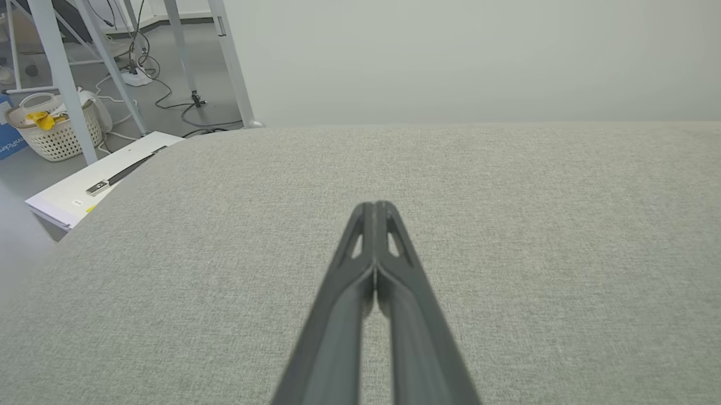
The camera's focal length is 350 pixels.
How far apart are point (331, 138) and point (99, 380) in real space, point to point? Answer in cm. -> Around 29.8 centimeters.
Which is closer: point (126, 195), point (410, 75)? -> Point (126, 195) is nearer.
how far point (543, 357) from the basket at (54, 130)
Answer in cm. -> Just about 142.1 centimeters.
